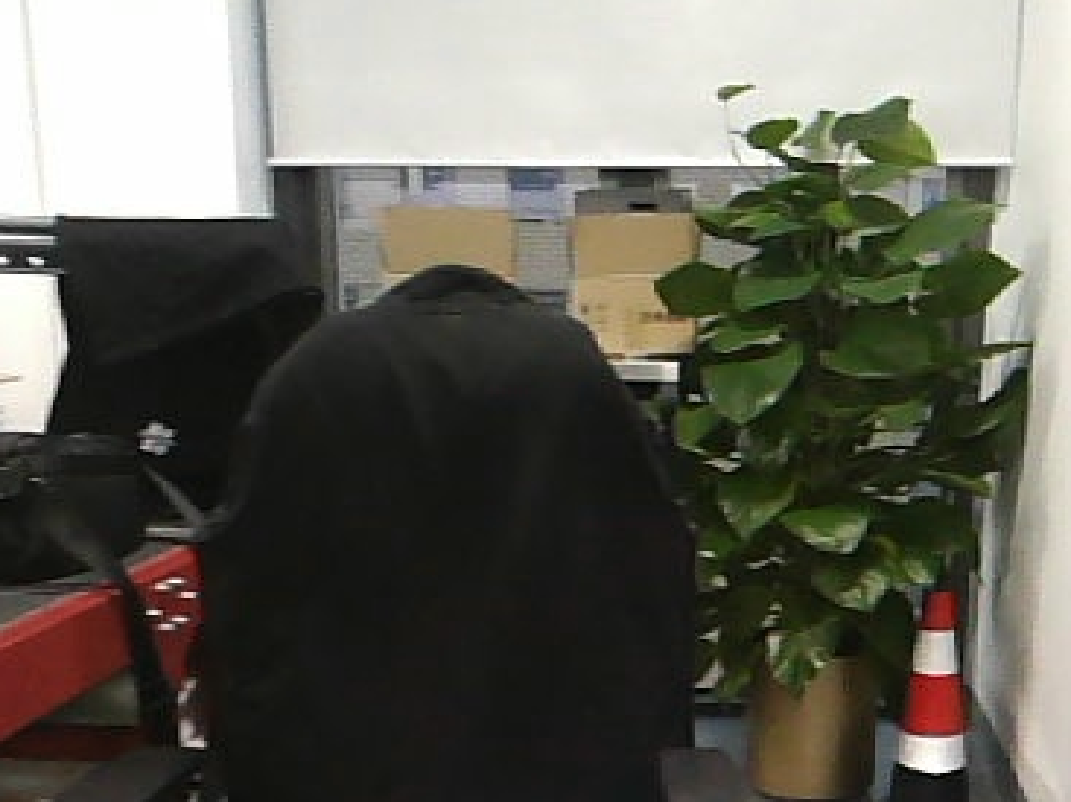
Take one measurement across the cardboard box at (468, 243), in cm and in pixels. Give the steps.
Physical size ≈ 24.8 cm
Edges: (383, 243), (515, 243)
Size in pixels = 515 - 383 = 132 px
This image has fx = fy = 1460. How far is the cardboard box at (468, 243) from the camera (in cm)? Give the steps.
Depth = focal length · physical size / size in pixels = 1460 · 24.8 / 132 = 274.3 cm
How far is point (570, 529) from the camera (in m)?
1.62
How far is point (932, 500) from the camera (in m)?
2.80
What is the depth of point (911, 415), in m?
2.83
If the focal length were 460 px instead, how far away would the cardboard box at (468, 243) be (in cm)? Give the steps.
Depth = focal length · physical size / size in pixels = 460 · 24.8 / 132 = 86.4 cm
